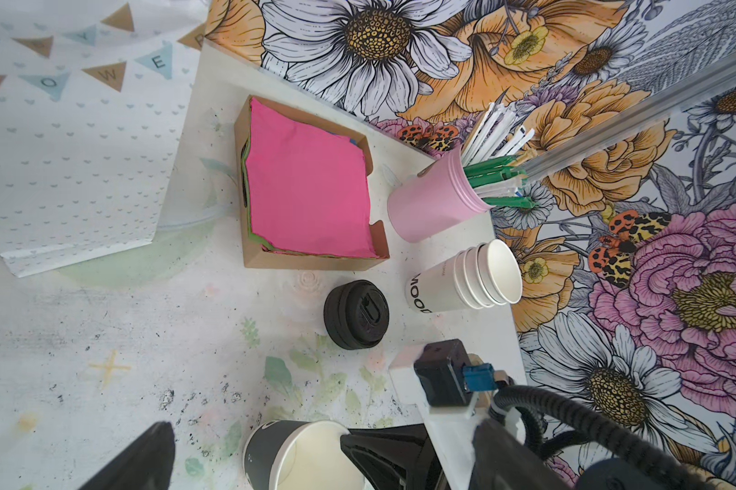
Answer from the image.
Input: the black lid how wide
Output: 3.8 inches
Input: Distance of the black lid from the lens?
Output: 16.3 inches
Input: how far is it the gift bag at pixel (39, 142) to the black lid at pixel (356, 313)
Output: 13.3 inches
